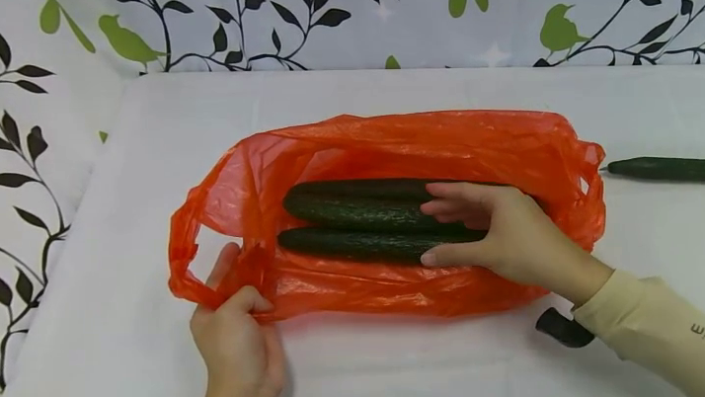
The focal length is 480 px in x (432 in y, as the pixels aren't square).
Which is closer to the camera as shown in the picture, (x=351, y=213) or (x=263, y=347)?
(x=263, y=347)

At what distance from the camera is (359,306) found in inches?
17.07

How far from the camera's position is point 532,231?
1.147ft

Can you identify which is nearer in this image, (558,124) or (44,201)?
(558,124)

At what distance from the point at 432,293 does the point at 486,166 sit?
0.14 metres

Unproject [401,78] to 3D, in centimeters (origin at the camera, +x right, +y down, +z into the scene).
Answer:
(6.9, -18.6, 66.1)

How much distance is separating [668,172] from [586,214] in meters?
0.18

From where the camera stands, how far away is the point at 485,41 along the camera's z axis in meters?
0.60

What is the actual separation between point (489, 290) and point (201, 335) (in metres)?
0.25

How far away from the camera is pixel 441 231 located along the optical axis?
0.47 metres

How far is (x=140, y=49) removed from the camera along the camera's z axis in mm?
681

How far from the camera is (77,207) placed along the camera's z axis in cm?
60.0

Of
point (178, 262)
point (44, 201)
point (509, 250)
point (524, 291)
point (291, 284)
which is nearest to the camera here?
point (509, 250)

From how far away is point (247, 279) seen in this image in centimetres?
44.6

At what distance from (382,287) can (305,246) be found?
0.395 feet

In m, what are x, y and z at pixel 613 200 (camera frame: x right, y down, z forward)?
(0.300, 0.003, 0.511)

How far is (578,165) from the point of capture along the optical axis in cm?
39.4

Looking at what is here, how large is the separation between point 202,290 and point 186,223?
0.230 ft

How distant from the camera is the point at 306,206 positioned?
513 mm

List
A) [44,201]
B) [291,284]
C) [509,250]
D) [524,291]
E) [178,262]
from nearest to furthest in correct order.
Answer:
[509,250] → [178,262] → [524,291] → [291,284] → [44,201]

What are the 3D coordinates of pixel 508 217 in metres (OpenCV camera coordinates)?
(0.123, 0.017, 0.362)

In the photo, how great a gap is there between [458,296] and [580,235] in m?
0.13

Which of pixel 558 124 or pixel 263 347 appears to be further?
pixel 558 124
